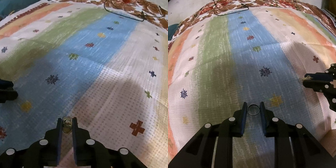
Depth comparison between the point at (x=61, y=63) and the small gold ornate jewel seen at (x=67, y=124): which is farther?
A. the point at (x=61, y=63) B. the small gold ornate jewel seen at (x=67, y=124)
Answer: A
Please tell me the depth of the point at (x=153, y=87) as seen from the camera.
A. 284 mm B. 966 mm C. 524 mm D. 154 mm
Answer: D
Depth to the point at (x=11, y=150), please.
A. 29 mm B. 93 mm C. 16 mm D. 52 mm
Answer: D
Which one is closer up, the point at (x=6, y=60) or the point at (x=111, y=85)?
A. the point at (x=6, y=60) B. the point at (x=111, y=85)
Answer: B
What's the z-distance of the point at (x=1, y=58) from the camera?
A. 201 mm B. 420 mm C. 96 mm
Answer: A
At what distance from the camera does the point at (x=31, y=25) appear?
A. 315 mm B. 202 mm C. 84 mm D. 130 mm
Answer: A
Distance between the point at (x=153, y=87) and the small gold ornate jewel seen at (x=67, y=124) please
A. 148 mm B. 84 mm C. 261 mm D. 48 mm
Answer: A
